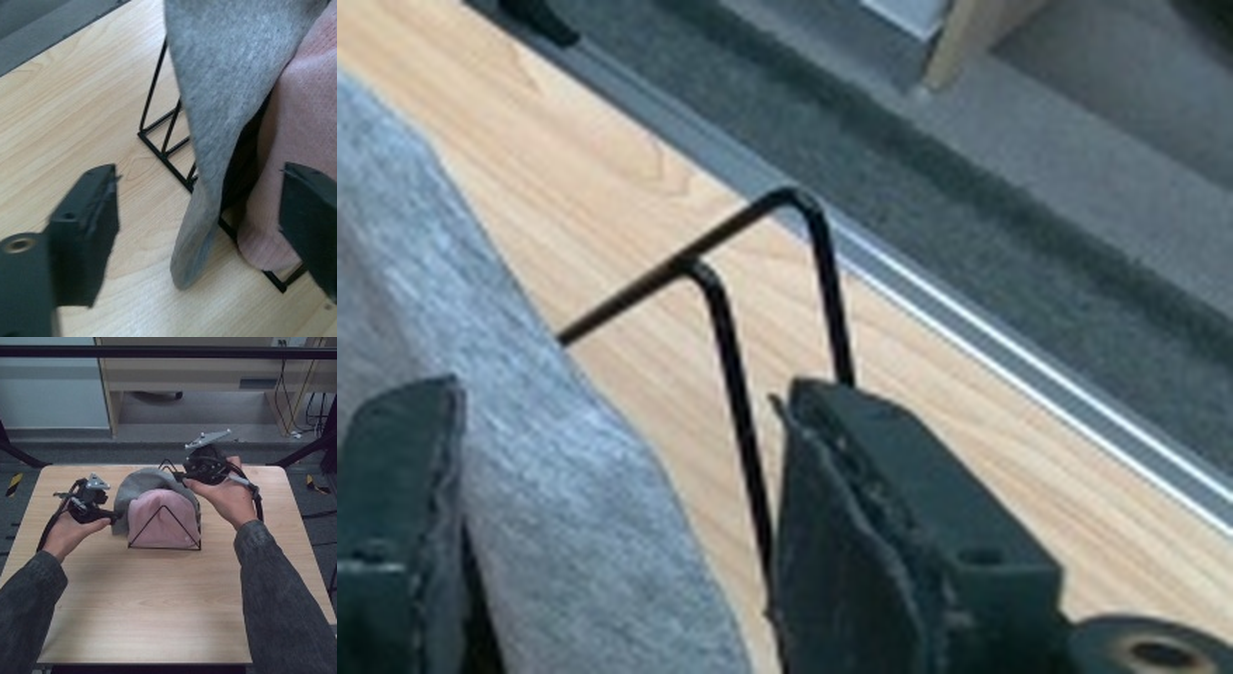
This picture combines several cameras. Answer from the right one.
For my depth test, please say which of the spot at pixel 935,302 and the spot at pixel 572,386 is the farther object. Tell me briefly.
The spot at pixel 935,302 is the farther one.
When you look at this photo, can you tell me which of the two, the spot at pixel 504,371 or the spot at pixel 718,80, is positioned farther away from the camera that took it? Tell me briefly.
The farther one is the spot at pixel 718,80.
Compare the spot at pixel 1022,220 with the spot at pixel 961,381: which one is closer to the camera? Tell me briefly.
Should be the spot at pixel 961,381.
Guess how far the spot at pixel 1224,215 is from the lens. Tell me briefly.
Around 1.49m.
